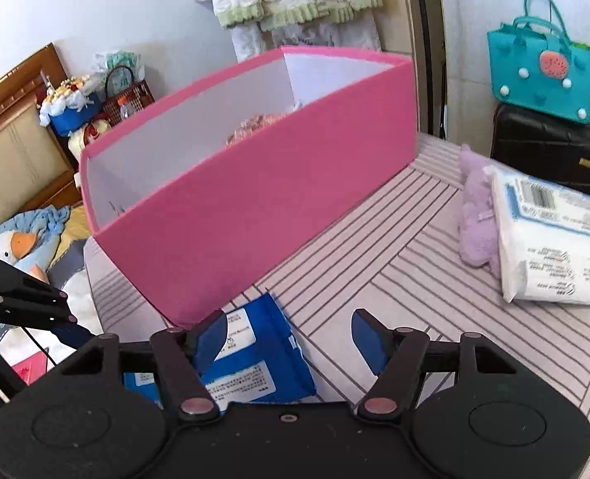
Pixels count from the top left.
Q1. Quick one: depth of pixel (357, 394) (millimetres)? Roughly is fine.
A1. ~162 mm.

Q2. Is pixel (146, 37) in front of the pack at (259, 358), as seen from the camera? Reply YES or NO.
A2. NO.

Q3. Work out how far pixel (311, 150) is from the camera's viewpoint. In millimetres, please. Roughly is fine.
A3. ~207 mm.

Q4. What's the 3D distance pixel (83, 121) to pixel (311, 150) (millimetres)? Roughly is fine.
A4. ~1105 mm.

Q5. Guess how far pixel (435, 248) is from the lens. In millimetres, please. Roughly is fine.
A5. ~222 mm.

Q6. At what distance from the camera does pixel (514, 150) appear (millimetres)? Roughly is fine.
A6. ~639 mm.

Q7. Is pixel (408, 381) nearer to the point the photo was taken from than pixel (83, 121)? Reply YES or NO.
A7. YES.

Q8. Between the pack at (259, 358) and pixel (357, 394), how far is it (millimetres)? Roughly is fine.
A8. ~66 mm.

